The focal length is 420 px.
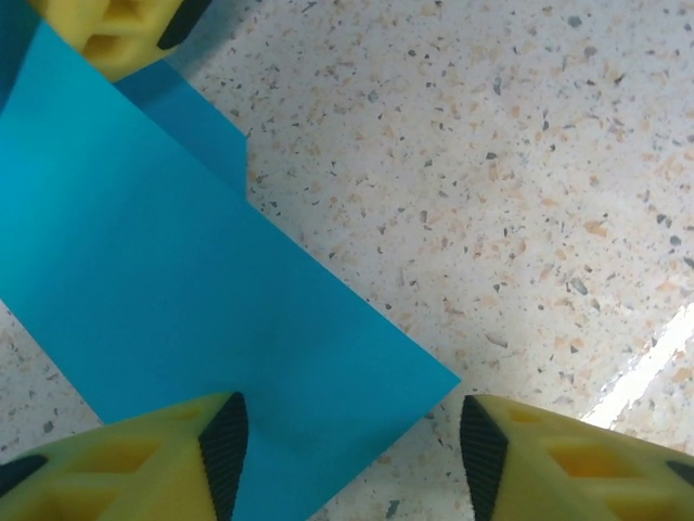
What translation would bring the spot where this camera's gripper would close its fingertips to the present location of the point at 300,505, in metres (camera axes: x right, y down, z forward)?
(-0.013, 0.031, 0.018)

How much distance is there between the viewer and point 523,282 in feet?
0.384

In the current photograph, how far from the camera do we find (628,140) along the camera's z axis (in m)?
0.117

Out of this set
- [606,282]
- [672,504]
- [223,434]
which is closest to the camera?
[672,504]

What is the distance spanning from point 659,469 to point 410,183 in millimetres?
87

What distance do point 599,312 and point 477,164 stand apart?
5.2 centimetres

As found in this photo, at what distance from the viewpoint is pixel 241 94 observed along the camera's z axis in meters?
0.137

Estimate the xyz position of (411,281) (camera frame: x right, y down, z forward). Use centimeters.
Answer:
(1.9, 0.6, 12.2)

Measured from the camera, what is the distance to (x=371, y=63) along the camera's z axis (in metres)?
0.131

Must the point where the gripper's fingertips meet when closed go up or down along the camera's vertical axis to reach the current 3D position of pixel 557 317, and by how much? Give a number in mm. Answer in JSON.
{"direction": "up", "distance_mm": 19}

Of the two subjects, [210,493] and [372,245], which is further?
[372,245]

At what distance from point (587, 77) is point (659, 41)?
2.2 centimetres

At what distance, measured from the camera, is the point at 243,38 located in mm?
139

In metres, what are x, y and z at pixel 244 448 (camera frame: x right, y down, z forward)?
(-0.023, 0.042, 0.094)

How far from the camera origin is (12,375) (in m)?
0.138

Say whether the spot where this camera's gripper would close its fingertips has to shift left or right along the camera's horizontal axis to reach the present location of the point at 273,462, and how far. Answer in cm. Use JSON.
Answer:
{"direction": "left", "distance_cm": 2.0}

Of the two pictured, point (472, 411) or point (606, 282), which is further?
point (606, 282)

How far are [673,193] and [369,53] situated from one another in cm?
9.6

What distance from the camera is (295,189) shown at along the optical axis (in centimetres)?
13.0

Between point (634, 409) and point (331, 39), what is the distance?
138 millimetres

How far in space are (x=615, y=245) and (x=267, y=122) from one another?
108 mm

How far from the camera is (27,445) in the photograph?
5.30 inches

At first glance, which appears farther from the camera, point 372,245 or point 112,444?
point 372,245

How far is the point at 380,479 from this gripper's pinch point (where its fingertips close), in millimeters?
37

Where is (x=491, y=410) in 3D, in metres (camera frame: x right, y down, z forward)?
(0.027, 0.028, 0.079)

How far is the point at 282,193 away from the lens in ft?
0.429

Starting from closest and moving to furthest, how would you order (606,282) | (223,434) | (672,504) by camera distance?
(672,504) → (223,434) → (606,282)
